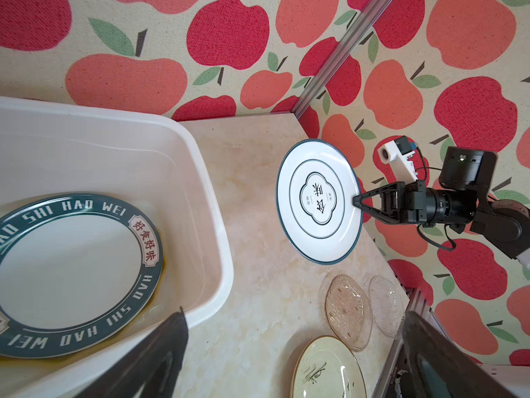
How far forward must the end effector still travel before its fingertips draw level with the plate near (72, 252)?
6.7 in or so.
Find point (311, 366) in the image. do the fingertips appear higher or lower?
In the image, the fingertips appear higher than point (311, 366).
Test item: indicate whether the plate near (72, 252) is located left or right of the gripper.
My answer: left.
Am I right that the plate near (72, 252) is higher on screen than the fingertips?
Yes.
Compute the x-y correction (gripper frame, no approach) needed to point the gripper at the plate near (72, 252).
Go 11.2 in to the left and 4.1 in down.
